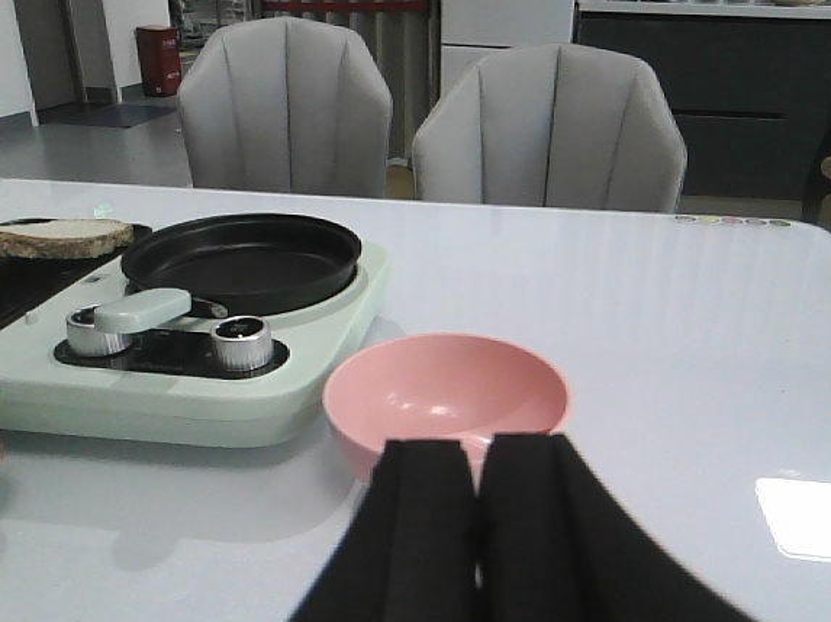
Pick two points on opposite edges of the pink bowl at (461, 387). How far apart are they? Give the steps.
Real span ≈ 12.9 cm
Edges: (327, 412), (569, 396)
Span in the image = √((569 - 327)² + (412 - 396)²) = 243 px
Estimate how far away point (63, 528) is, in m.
0.366
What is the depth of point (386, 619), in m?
0.075
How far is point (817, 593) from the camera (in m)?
0.342
